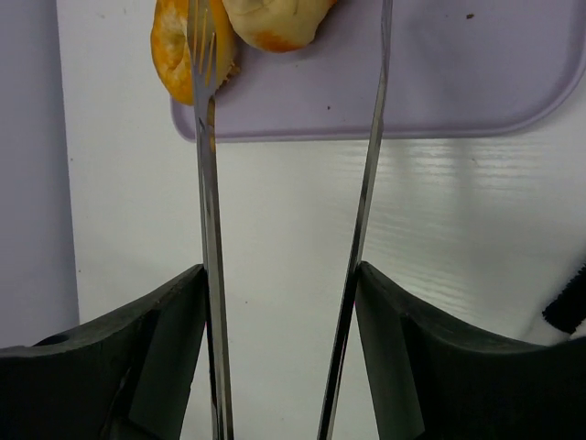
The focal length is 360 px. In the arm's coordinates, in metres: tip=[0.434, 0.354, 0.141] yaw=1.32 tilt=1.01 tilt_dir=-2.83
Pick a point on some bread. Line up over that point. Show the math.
Bread: pixel (274, 18)
Spot straight below the gripper: (390, 243)
Offset right in the picture ~ -0.040 m
Offset up in the picture ~ 0.126 m
Picture right, in the arm's axes = (cos(yaw), sin(yaw)) = (cos(1.32), sin(1.32)) = (0.248, 0.969)
Picture up, in the arm's axes = (-sin(yaw), cos(yaw)) = (-0.969, 0.248)
Move = offset right * picture right + offset up * picture up = -0.040 * (0.248, 0.969) + 0.126 * (-0.969, 0.248) = (-0.132, -0.008) m
Goal = tip + move = (0.434, 0.354) + (-0.132, -0.008) = (0.302, 0.346) m
Distance to move = sqrt((-0.132)**2 + (-0.008)**2) = 0.132 m
Lined up before moving (within 0.02 m)? 0.132 >= 0.02, so no
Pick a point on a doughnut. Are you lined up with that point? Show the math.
Doughnut: pixel (174, 46)
Spot straight below the gripper: (390, 243)
Offset right in the picture ~ -0.155 m
Offset up in the picture ~ 0.146 m
Picture right, in the arm's axes = (cos(yaw), sin(yaw)) = (cos(1.32), sin(1.32)) = (0.248, 0.969)
Picture up, in the arm's axes = (-sin(yaw), cos(yaw)) = (-0.969, 0.248)
Move = offset right * picture right + offset up * picture up = -0.155 * (0.248, 0.969) + 0.146 * (-0.969, 0.248) = (-0.180, -0.114) m
Goal = tip + move = (0.434, 0.354) + (-0.180, -0.114) = (0.254, 0.240) m
Distance to move = sqrt((-0.180)**2 + (-0.114)**2) = 0.213 m
Lined up (within 0.02 m)? 0.213 >= 0.02, so no
